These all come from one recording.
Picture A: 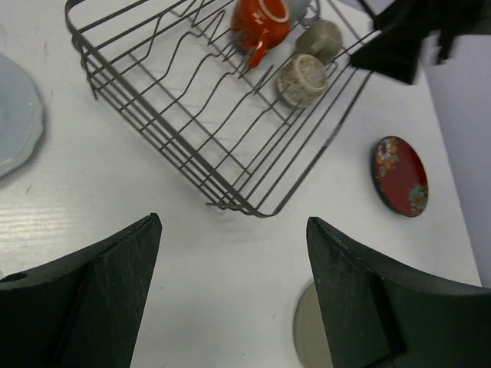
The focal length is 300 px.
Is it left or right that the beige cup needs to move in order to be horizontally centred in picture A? left
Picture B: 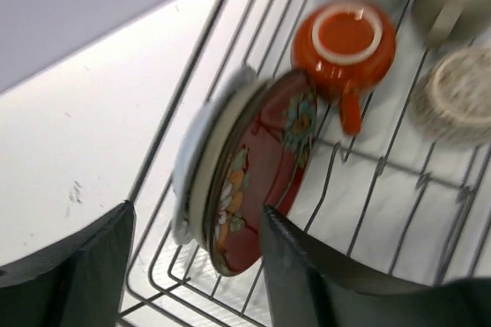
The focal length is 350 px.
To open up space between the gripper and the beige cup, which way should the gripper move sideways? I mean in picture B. left
